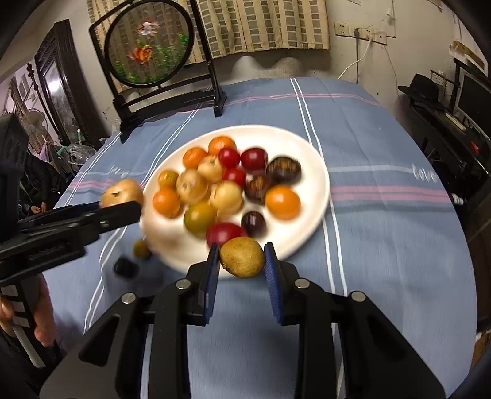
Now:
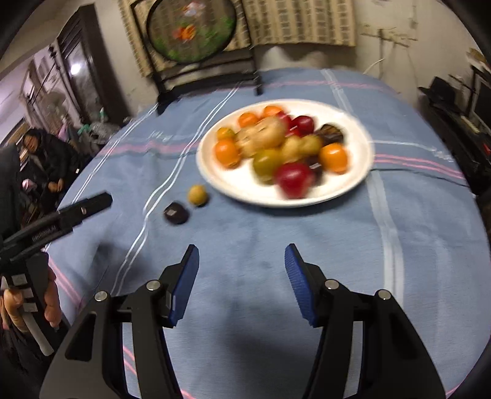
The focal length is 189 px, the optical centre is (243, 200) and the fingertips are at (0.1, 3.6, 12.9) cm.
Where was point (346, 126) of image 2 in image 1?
[304, 155]
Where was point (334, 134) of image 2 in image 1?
[286, 169]
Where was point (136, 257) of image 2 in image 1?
[96, 307]
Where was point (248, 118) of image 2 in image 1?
[192, 156]
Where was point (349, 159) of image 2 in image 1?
[300, 202]
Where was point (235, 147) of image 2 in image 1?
[175, 194]
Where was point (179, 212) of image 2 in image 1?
[126, 266]
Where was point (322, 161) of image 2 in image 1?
[268, 207]
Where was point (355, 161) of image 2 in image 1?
[309, 203]
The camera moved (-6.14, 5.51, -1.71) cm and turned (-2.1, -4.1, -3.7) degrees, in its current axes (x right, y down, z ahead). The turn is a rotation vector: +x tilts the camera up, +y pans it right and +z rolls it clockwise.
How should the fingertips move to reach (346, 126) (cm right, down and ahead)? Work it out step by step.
In image 1: (304, 155)
Lens distortion: too large to triangulate
Depth by eye ≈ 25.9 cm
Right of the camera ≈ 17.0 cm
Down from the camera ≈ -12.1 cm
From the fingertips = (right, down, depth) - fingertips = (17.0, -12.1, 25.9) - (0.1, 3.6, 12.9) = (16.9, -15.7, 13.0) cm
If I closed now, would that point be between the fingertips? no
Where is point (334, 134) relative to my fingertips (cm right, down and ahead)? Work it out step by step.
In image 1: (286, 169)
Lens distortion: too large to triangulate
Depth by eye ≈ 24.4 cm
Right of the camera ≈ 13.6 cm
Down from the camera ≈ -9.8 cm
From the fingertips = (right, down, depth) - fingertips = (13.6, -9.8, 24.4) - (0.1, 3.6, 12.9) = (13.5, -13.4, 11.5) cm
If I closed now, would that point be between the fingertips? no
